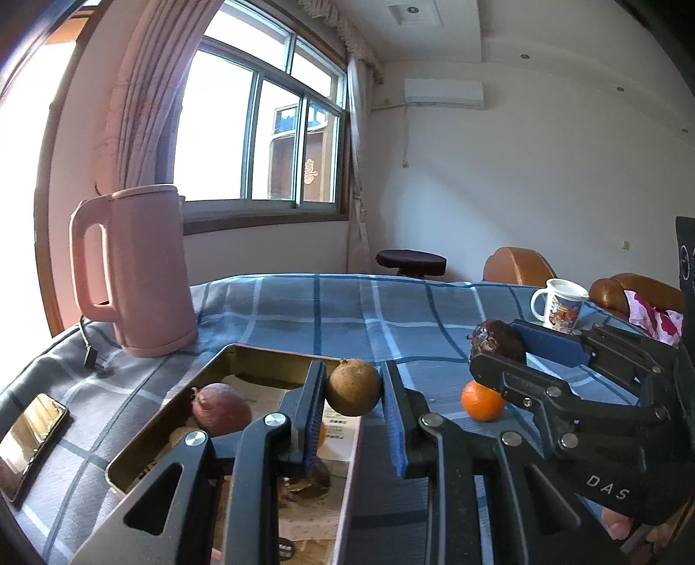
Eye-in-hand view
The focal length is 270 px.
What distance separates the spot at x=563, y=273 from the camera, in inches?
The depth is 78.1 in.
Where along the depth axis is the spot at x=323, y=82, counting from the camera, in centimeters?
Roughly 187.4 cm.
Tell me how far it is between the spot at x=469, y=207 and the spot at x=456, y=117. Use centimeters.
Best guess: 92.9 cm.
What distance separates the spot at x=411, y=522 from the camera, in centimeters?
It's about 12.8 cm away.
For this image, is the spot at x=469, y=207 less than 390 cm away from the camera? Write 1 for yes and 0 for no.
1
